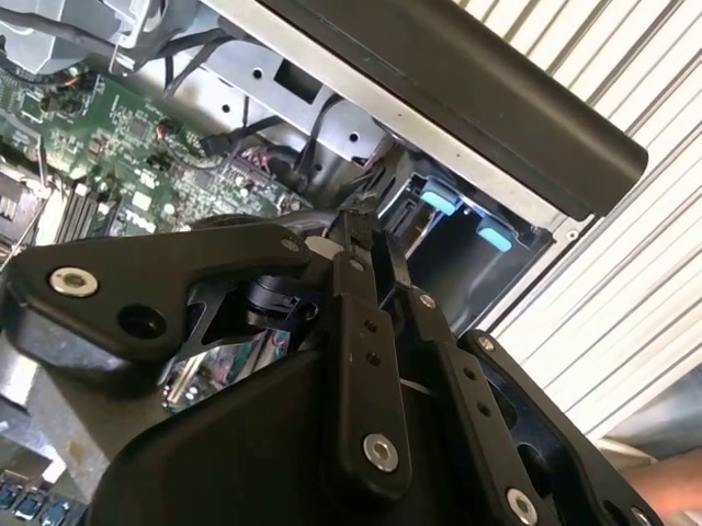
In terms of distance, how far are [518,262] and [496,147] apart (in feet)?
0.21

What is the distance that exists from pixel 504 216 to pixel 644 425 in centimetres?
61.7

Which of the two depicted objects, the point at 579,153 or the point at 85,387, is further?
the point at 579,153

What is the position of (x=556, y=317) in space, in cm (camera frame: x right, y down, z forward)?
(18.9, 5.0, 39.5)

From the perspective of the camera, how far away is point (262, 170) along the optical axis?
0.33 m

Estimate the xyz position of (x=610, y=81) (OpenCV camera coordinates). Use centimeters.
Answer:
(18.7, -13.0, 30.8)

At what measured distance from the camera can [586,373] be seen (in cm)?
42.0

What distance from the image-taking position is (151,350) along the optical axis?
0.07 metres

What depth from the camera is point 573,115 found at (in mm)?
166

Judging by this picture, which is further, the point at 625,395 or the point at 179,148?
the point at 625,395

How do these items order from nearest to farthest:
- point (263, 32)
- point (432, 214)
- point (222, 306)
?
point (222, 306) < point (263, 32) < point (432, 214)

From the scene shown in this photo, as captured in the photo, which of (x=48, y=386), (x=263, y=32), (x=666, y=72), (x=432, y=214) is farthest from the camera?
(x=666, y=72)

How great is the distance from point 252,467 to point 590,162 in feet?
0.55

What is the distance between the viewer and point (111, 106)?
319mm

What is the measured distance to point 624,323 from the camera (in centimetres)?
39.3

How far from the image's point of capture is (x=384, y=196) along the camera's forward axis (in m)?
0.21

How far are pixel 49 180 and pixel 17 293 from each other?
348 mm

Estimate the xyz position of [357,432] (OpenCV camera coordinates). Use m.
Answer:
(0.001, 0.026, 0.065)

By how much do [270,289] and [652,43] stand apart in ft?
1.10

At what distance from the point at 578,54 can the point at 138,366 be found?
0.35 m

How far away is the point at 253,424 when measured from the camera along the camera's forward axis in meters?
0.07

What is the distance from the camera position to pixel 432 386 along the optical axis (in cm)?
9.3

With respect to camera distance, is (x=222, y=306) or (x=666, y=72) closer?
(x=222, y=306)
